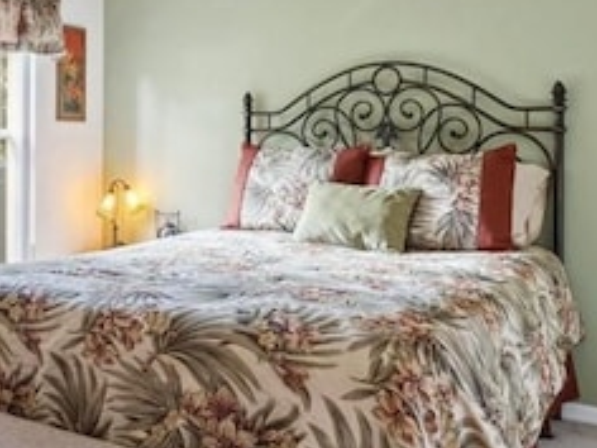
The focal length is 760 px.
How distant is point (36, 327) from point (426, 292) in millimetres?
1089

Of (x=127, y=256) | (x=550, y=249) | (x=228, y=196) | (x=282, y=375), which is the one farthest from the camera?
(x=228, y=196)

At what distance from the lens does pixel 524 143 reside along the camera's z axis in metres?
3.62

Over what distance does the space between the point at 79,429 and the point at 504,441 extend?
1057 mm

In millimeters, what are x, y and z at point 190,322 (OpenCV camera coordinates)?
(-273, 240, 1902)

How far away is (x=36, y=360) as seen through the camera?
6.66ft

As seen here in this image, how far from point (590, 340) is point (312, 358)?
7.14 feet

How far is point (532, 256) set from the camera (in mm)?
3171

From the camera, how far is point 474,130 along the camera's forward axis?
3.73 meters

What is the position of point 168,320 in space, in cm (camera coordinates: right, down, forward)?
(-33, 24, 192)

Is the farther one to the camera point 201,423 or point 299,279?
point 299,279

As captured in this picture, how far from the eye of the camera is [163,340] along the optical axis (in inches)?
74.8

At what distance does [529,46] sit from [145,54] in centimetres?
222

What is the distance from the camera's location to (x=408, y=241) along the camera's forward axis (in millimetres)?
3280

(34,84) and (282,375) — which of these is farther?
(34,84)

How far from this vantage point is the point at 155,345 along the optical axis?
1901 millimetres

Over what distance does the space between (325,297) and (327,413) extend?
44cm

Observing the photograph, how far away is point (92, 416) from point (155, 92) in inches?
114

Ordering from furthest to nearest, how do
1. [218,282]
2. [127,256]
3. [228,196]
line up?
[228,196]
[127,256]
[218,282]

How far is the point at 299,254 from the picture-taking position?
9.81 ft

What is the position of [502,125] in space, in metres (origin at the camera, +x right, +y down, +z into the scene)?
(0.92, -0.47, 3.66)

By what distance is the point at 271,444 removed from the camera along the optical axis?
1.77 metres

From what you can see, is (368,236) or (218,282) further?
(368,236)
